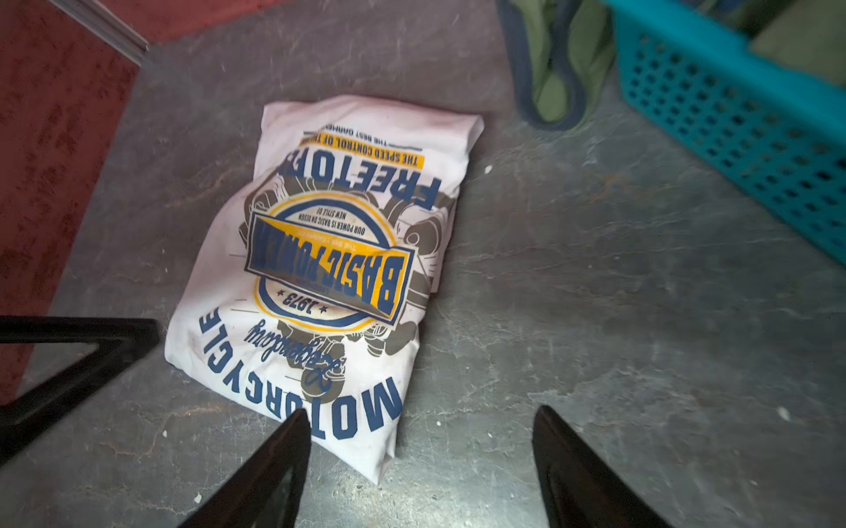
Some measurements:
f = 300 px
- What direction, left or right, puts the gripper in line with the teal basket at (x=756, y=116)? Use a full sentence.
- The teal basket at (x=756, y=116) lies to the gripper's right.
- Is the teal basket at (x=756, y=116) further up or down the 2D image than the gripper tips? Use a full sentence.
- In the 2D image, the teal basket at (x=756, y=116) appears further up.
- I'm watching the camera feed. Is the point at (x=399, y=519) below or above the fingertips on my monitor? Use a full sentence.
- The point at (x=399, y=519) appears below the fingertips in the picture.
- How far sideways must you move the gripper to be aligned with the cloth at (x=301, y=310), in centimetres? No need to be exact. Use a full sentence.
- Lining my fingers up with the cloth at (x=301, y=310) takes a sideways move of 10 centimetres left.
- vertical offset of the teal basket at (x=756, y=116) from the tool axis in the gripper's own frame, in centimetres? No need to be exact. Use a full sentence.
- In gripper coordinates, the vertical correction needed to align with the teal basket at (x=756, y=116) is 8 centimetres up.
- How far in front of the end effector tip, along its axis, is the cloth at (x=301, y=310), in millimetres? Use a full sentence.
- The fingertips would draw level with the cloth at (x=301, y=310) after a forward move of 155 millimetres.
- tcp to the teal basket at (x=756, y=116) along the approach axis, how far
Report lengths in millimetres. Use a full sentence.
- The remaining forward travel before the fingers are even with the teal basket at (x=756, y=116) is 94 millimetres.
